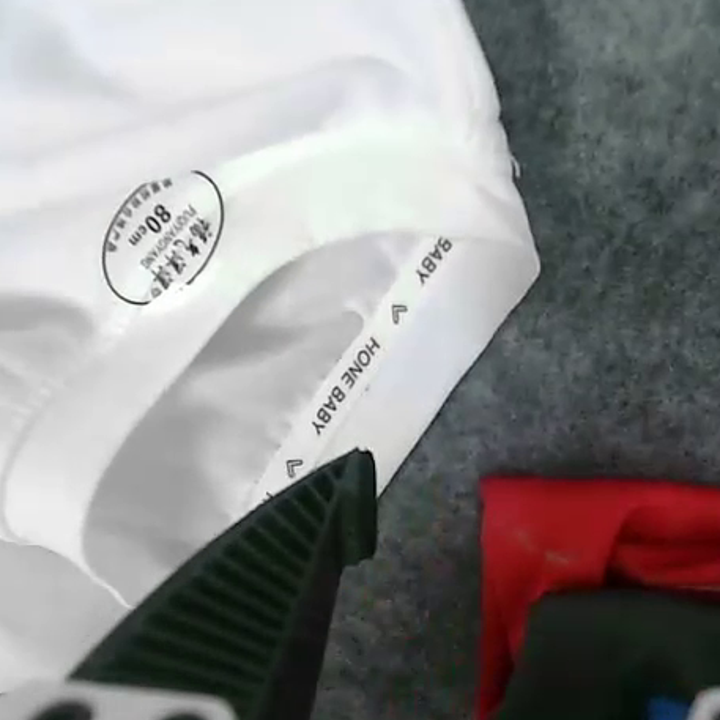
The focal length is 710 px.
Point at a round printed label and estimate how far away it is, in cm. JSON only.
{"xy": [163, 238], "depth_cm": 16.4}
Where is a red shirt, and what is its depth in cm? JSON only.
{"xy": [607, 534], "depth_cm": 17.5}
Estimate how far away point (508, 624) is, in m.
0.20
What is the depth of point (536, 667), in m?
0.17
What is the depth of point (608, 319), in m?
0.18
